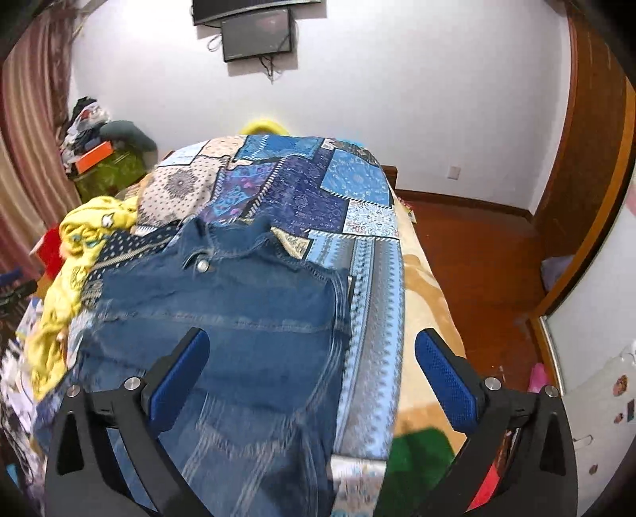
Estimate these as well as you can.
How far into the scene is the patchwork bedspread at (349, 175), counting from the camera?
Around 66.4 cm.
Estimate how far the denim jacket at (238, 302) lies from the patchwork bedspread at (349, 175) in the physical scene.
Around 49.0 cm.
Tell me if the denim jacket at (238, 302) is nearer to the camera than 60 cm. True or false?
True.
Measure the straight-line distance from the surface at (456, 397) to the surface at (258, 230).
Around 38.5 cm.
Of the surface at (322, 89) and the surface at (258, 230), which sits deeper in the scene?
The surface at (322, 89).
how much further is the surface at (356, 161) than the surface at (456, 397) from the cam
Around 63.8 cm.
